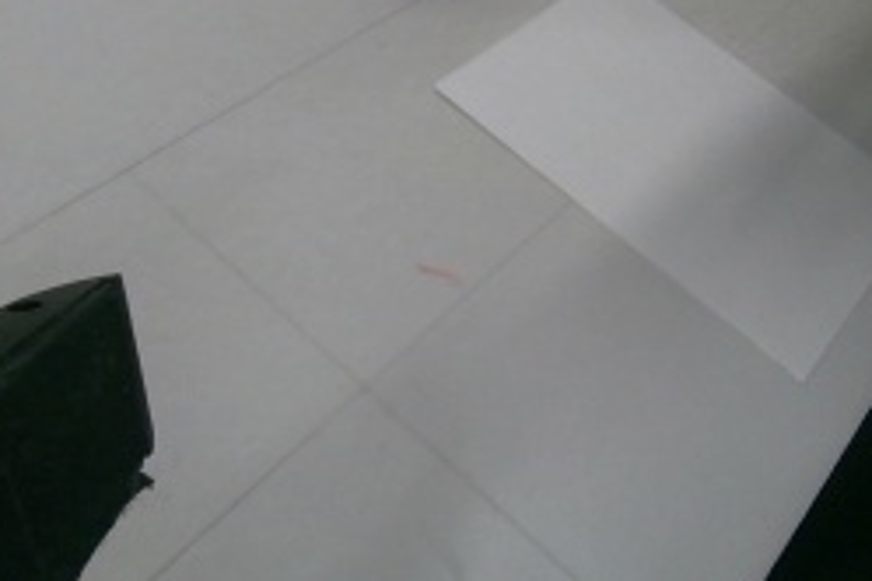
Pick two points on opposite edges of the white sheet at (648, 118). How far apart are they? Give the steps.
Actual size ≈ 14.7 cm
Edge pixels: (529, 23), (863, 290)
Size in pixels = sqrt((863 - 529)^2 + (290 - 23)^2) = 428 px
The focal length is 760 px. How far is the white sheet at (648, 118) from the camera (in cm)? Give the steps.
Depth = focal length * actual size / size in pixels = 760 * 14.7 / 428 = 26.1 cm
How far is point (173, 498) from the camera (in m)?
0.172
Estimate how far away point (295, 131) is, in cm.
22.7
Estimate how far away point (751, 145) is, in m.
0.266
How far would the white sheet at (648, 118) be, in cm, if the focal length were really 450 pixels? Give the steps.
Depth = focal length * actual size / size in pixels = 450 * 14.7 / 428 = 15.5 cm
